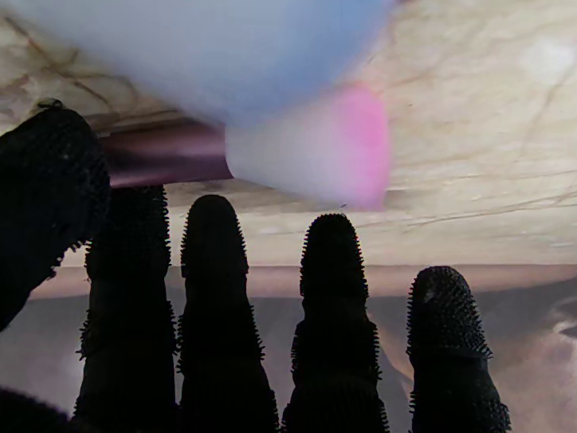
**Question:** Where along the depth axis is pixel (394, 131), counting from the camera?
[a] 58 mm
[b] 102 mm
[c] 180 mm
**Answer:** b

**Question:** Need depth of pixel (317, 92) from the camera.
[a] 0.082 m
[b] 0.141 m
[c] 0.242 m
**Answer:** a

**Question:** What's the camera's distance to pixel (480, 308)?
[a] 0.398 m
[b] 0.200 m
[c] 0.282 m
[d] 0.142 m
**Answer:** a

